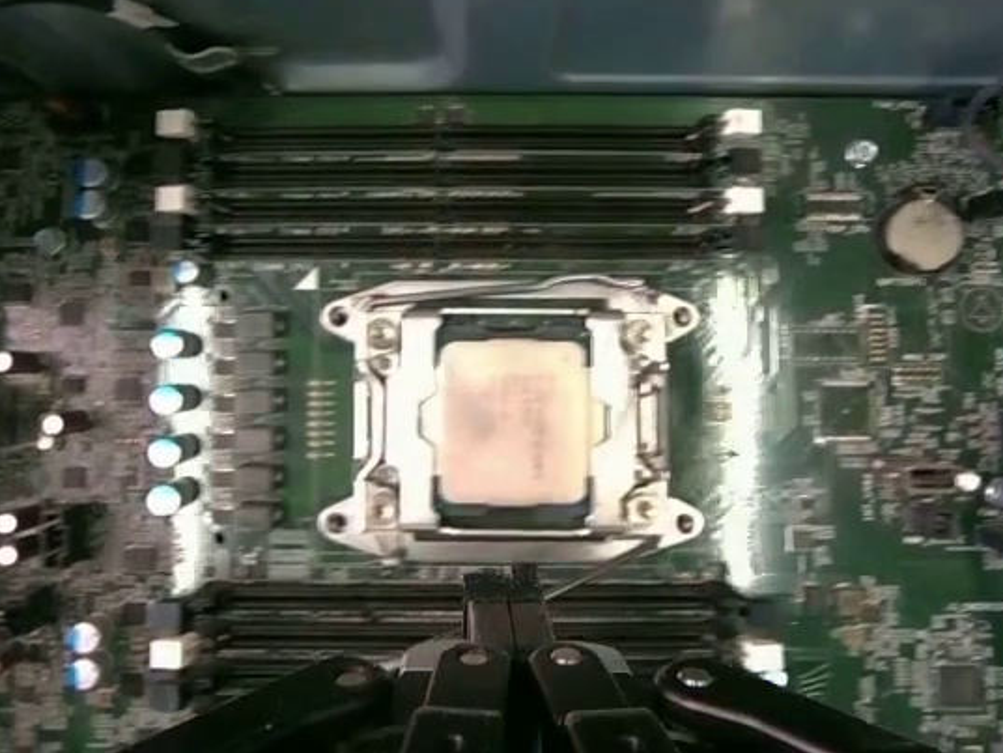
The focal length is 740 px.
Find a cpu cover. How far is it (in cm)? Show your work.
Pixel: (391, 419)
Endpoints: (356, 421), (666, 418)
Apparent span = √((666 − 356)² + (421 − 418)²) = 310 px
Physical span ≈ 8.2 cm
Distance = focal length × physical span ÷ apparent span = 740 × 8.2 ÷ 310 = 19.6 cm
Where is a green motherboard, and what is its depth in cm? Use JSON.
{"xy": [837, 419], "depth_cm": 20.3}
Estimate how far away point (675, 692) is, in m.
0.101
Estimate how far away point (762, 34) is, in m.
0.175
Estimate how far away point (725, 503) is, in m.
0.201
